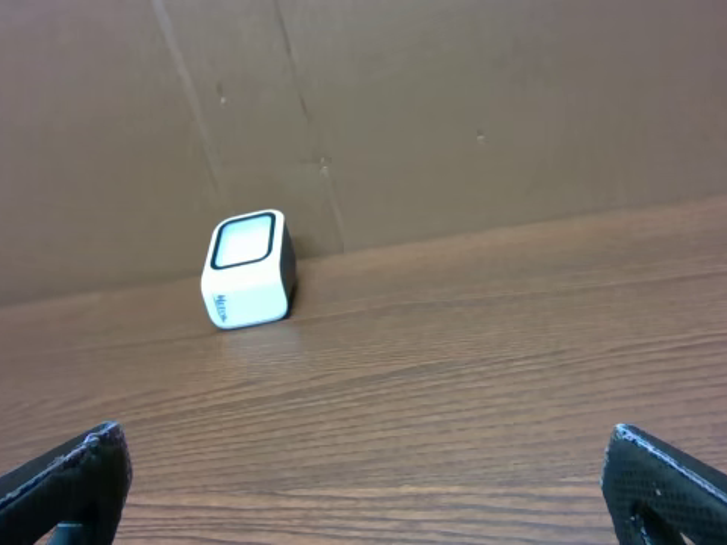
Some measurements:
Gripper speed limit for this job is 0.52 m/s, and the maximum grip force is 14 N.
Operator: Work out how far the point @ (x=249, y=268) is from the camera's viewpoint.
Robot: 52.7 cm
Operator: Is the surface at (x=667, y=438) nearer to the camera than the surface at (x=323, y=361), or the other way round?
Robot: the surface at (x=667, y=438)
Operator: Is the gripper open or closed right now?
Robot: The gripper is open, with its fingers spread well apart.
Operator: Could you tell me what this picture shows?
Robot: A small white device with a dark-bordered square on its face sits on a brown wood-grain surface in front of a plain brown wall, with two dark gripper fingers at the lower corners.
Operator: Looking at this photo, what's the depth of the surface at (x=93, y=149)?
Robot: 66.4 cm
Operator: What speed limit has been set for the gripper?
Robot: 0.52 m/s
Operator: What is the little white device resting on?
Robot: A wood-grain surface
